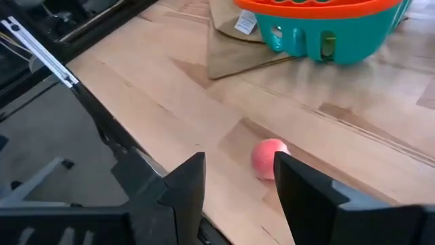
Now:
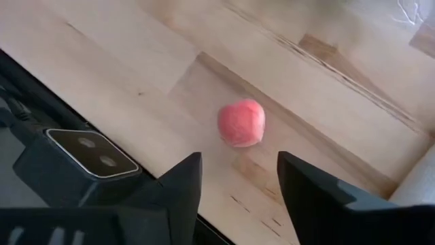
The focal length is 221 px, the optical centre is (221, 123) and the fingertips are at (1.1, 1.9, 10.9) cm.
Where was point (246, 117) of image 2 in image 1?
[271, 149]
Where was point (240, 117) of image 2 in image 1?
[266, 150]
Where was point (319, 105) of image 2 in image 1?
[339, 151]
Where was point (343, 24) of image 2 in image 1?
[354, 95]
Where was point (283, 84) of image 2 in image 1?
[306, 135]
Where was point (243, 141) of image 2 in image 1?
[269, 173]
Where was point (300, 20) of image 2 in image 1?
[319, 94]
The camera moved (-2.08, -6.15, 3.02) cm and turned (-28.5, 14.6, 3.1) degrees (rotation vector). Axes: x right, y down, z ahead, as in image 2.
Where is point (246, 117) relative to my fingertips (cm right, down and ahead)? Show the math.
In image 1: (271, 149)
Lens distortion: small
With the camera's turn undone = (271, 149) rotated by (28.5, -14.6, -3.1) degrees = (212, 33)
Disparity in y = 33 − 117 = -84 px
Pixels from centre = 33 − 123 = -90 px
Depth = (focal length × move down − pixels from centre × move ahead) / disparity = (221 × (-6.15) − (-90) × 3.02) / (-84) = (-1359.15 − (-271.8)) / (-84) = -1087.35 / (-84) = 12.9 cm
Right of the camera = (x − centre x) × depth / focal length = (246 − 221) × 12.9 / 221 = 1.5 cm
Down from the camera = (y − centre y) × depth / focal length = (117 − 123) × 12.9 / 221 = -0.4 cm
Offset = (right, down, depth) − fingertips = (1.5, -0.4, 12.9) − (1.1, 1.9, 10.9) = (0.4, -2.3, 2.0) cm
Would the fingertips close on that exact spot? no
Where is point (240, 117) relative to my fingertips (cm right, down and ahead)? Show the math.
In image 1: (266, 150)
Lens distortion: small
With the camera's turn undone = (266, 150) rotated by (28.5, -14.6, -3.1) degrees = (207, 35)
Disparity in y = 35 − 117 = -82 px
Pixels from centre = 35 − 123 = -88 px
Depth = (focal length × move down − pixels from centre × move ahead) / disparity = (221 × (-6.15) − (-88) × 3.02) / (-82) = (-1359.15 − (-265.76)) / (-82) = -1093.39 / (-82) = 13.3 cm
Right of the camera = (x − centre x) × depth / focal length = (240 − 221) × 13.3 / 221 = 1.1 cm
Down from the camera = (y − centre y) × depth / focal length = (117 − 123) × 13.3 / 221 = -0.4 cm
Offset = (right, down, depth) − fingertips = (1.1, -0.4, 13.3) − (1.1, 1.9, 10.9) = (0.0, -2.3, 2.4) cm
Would the fingertips close on that exact spot? no
